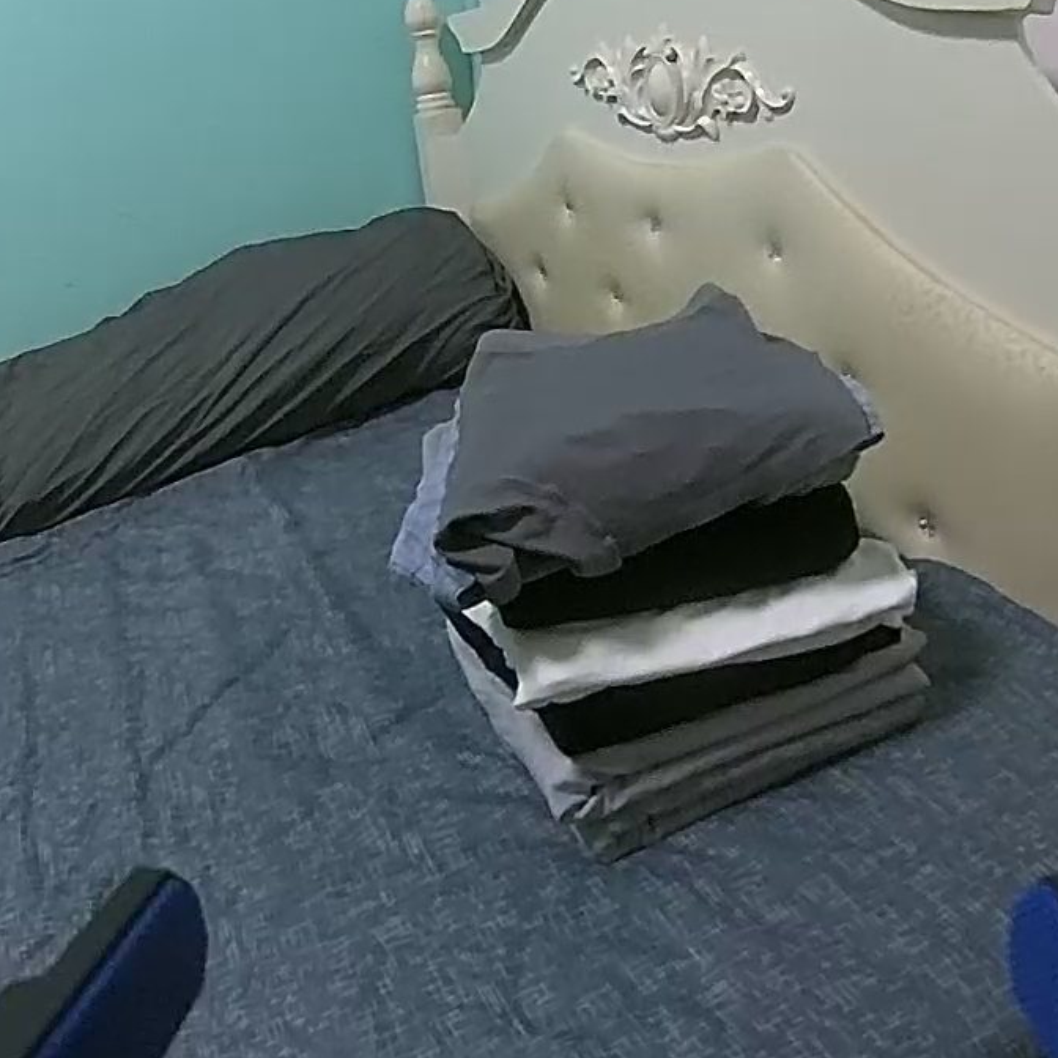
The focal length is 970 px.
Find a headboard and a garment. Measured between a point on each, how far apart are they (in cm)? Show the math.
Headboard: pixel (772, 87), depth ≈ 74.0 cm
Garment: pixel (868, 592), depth ≈ 54.5 cm
Gap in the image plane ≈ 43.8 cm
Depth gap = 74.0 - 54.5 = 19.5 cm
Distance = √(gap in the image plane² + depth gap²) = √(43.8² + 19.5²) = 47.9 cm
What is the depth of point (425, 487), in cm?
50.8
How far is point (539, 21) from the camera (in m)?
1.02
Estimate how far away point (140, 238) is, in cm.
130.9
